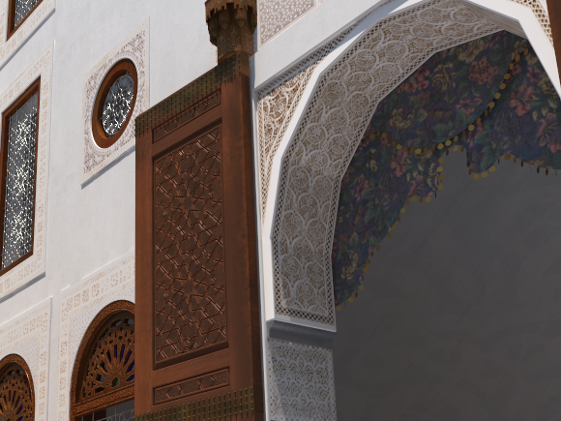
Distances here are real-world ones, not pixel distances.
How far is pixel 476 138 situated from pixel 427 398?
109 inches

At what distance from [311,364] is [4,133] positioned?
270 cm

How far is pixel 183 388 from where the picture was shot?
8.69ft

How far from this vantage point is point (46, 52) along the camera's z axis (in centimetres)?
436

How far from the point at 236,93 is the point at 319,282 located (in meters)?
0.68

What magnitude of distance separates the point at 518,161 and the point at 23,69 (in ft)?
9.03

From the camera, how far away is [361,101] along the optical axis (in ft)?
9.02

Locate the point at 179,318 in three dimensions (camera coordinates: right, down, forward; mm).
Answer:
(-332, 355, 2754)

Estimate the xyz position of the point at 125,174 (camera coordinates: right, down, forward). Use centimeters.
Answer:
(-63, -14, 346)

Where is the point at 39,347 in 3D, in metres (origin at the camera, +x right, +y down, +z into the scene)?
(-1.07, 0.61, 3.71)

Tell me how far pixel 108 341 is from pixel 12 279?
1034 mm

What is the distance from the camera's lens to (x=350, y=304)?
5.58 m

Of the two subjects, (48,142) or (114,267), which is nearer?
(114,267)

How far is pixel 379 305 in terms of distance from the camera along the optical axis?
17.6ft

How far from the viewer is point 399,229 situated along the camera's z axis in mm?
5407

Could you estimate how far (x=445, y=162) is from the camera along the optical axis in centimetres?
526

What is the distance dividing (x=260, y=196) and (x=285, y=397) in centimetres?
64

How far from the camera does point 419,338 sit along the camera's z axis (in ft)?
16.6

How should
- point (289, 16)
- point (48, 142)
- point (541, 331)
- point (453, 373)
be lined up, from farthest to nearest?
point (453, 373) → point (541, 331) → point (48, 142) → point (289, 16)

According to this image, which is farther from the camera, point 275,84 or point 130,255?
point 130,255

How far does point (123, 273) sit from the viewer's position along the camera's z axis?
3281 millimetres

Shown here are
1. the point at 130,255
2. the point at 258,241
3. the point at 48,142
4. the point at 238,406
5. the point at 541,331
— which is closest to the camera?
the point at 238,406

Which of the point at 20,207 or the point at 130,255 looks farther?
the point at 20,207
